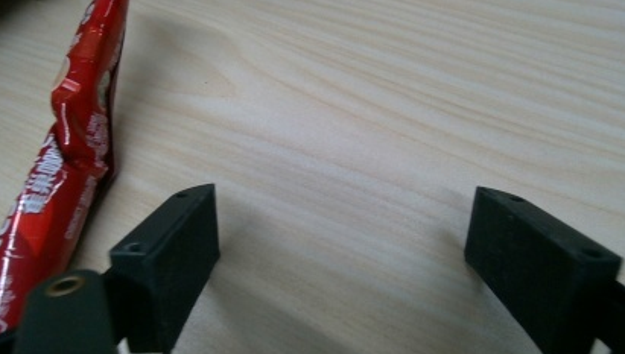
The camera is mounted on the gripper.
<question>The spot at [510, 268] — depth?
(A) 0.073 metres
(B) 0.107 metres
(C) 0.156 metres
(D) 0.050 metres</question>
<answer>A</answer>
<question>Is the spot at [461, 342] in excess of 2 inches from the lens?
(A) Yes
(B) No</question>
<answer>A</answer>
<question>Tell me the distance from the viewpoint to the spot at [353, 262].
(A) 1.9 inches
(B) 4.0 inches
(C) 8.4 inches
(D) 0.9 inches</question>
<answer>B</answer>
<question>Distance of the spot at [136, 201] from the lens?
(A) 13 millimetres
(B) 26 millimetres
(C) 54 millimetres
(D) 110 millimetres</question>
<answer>D</answer>
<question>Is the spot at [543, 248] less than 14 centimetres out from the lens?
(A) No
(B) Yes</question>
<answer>B</answer>
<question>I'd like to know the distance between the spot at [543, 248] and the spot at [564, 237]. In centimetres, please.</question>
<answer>0.4 centimetres.</answer>
